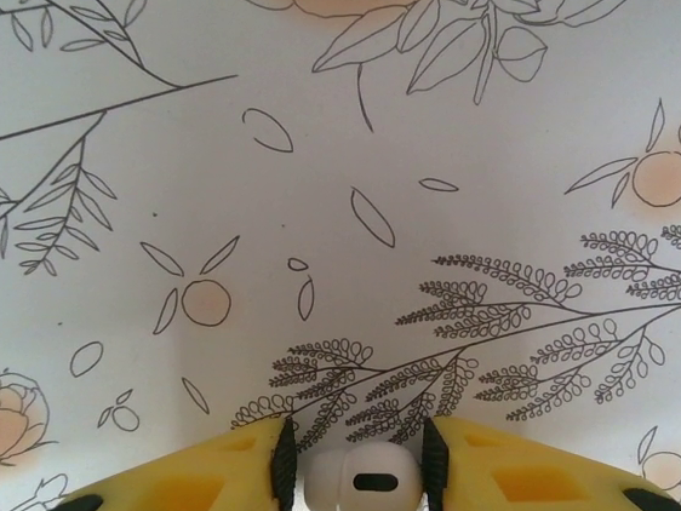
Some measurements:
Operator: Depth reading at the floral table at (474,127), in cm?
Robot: roughly 8.6 centimeters
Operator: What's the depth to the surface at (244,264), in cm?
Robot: roughly 8.9 centimeters
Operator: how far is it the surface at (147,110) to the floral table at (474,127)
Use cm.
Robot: roughly 5.9 centimeters
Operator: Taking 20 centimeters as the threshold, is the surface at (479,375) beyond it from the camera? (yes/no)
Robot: no
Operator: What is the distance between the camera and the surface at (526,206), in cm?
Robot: roughly 8.8 centimeters
